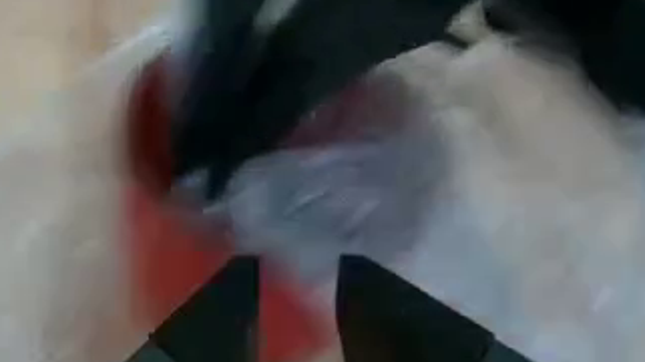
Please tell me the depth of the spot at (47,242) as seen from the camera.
24.5 centimeters
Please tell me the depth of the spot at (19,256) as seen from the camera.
23.8 centimeters
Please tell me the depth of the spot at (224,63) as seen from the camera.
14.9 centimeters
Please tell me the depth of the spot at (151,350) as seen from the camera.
7.0 centimeters
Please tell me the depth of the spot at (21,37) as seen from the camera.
30.6 centimeters
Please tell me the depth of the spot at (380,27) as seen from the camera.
14.8 centimeters
